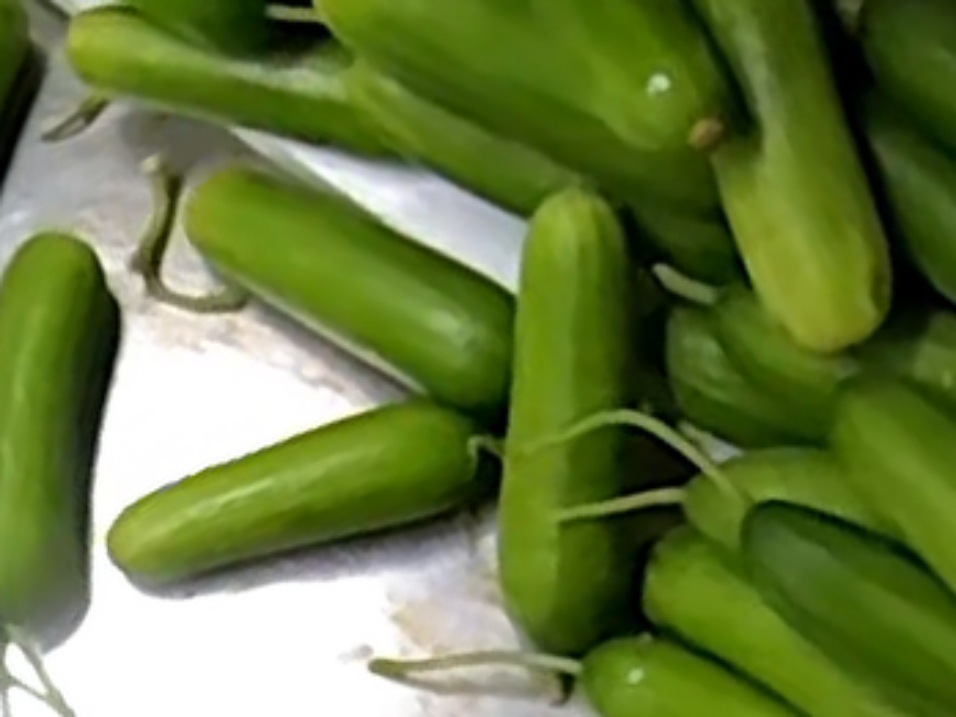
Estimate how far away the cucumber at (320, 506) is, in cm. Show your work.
Edges: (107, 556), (487, 438)
Actual size ~ 11.0 cm
Size in pixels = sqrt((487 - 107)**2 + (556 - 438)**2) = 398 px
Focal length ~ 1740 px
Depth = focal length * actual size / size in pixels = 1740 * 11.0 / 398 = 48.1 cm
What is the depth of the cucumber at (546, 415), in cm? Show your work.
Edges: (574, 189), (560, 655)
Actual size ~ 12.1 cm
Size in pixels = sqrt((574 - 560)**2 + (655 - 189)**2) = 466 px
Depth = focal length * actual size / size in pixels = 1740 * 12.1 / 466 = 45.2 cm
